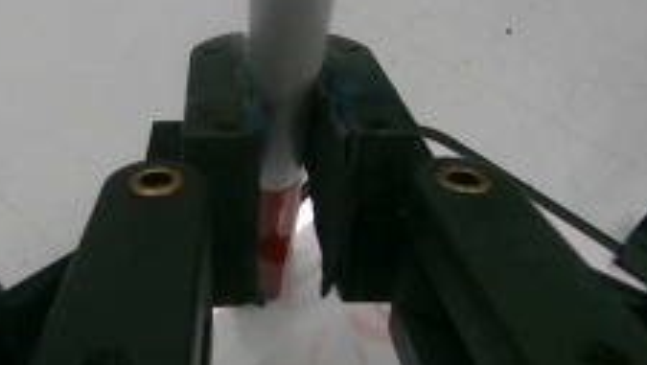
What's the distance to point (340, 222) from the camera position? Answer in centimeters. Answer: 8 cm
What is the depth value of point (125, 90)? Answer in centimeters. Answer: 18 cm
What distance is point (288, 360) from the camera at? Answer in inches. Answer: 5 in
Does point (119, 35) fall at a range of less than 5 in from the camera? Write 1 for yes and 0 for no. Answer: 0
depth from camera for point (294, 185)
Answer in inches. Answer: 4 in
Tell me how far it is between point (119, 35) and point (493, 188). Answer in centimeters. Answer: 15 cm
